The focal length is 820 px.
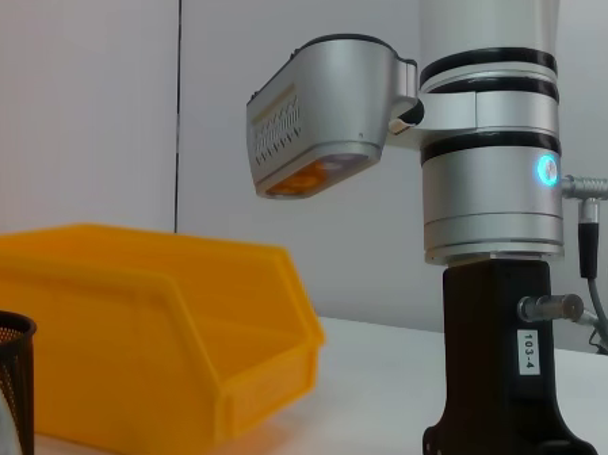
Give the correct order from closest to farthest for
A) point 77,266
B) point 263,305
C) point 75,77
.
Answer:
1. point 77,266
2. point 263,305
3. point 75,77

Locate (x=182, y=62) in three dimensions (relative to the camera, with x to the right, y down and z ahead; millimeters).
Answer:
(-138, -186, 942)

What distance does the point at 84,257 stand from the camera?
0.64 meters

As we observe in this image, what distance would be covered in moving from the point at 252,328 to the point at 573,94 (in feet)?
6.07

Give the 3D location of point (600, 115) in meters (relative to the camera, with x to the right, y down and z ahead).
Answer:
(0.775, -0.292, 2.209)

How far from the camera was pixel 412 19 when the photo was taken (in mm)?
863

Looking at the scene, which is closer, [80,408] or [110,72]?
[80,408]

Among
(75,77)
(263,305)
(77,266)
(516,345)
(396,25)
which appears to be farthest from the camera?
(396,25)

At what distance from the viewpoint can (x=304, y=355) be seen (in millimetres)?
547

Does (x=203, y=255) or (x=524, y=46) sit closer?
(x=524, y=46)

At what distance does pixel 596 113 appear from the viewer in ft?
7.25

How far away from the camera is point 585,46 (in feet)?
7.23

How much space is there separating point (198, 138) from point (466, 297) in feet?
2.18

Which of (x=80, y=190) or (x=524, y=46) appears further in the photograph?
(x=80, y=190)

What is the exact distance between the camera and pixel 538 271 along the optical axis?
1.032 ft

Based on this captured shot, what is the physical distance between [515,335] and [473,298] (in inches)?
0.84

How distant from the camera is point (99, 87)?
0.80 m

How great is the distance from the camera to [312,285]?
0.92 meters

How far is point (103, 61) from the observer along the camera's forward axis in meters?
0.81

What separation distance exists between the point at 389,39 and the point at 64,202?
0.37 metres

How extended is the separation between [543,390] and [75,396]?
1.019 ft

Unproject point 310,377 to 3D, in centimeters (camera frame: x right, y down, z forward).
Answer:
(0.5, 10.2, 56.0)

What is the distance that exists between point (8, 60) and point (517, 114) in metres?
0.49
